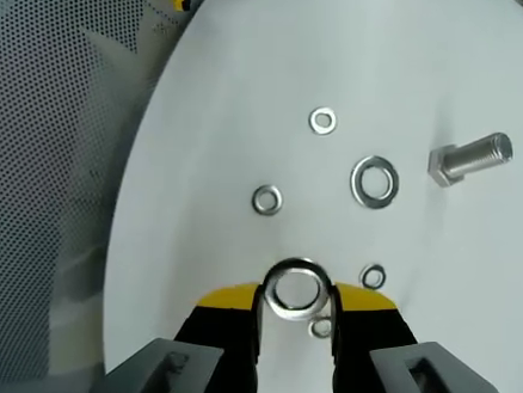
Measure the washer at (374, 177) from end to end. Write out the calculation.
Real size ≈ 3.7 cm
Edge pixels: (374, 155), (374, 208)
Size in the image = 208 - 155 = 53 px
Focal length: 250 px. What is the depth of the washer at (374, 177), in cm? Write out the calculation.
Distance = focal length * real size / size in the image = 250 * 3.7 / 53 = 17.5 cm
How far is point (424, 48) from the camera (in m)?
0.192
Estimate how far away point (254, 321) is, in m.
0.076
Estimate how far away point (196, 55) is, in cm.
17.8
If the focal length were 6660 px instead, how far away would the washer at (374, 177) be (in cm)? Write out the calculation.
Distance = focal length * real size / size in the image = 6660 * 3.7 / 53 = 464.9 cm
